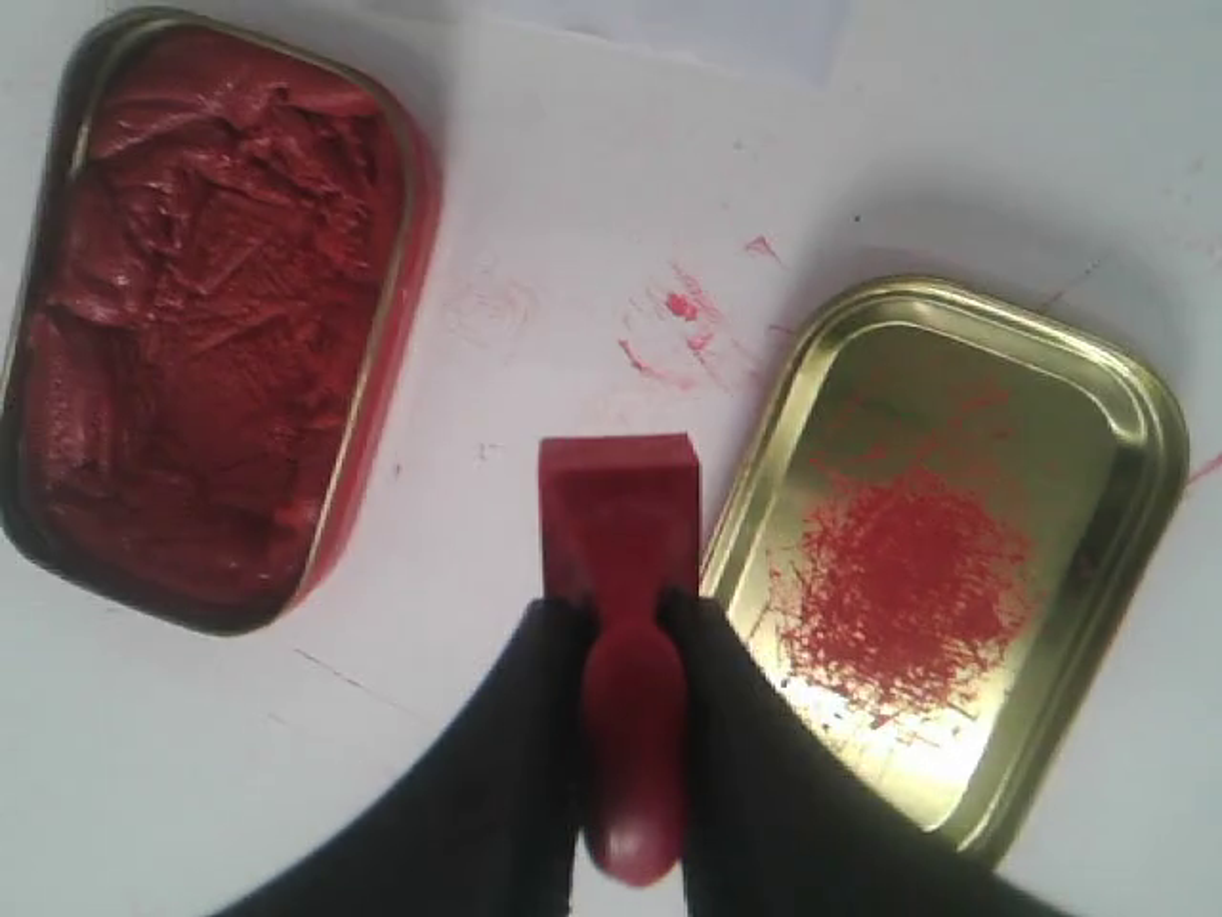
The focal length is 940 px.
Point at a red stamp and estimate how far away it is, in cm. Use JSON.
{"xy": [617, 512], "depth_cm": 11.9}
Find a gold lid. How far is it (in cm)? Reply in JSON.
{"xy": [946, 554], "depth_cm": 21.2}
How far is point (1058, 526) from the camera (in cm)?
20.7
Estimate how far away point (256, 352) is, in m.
0.229
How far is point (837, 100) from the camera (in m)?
0.202
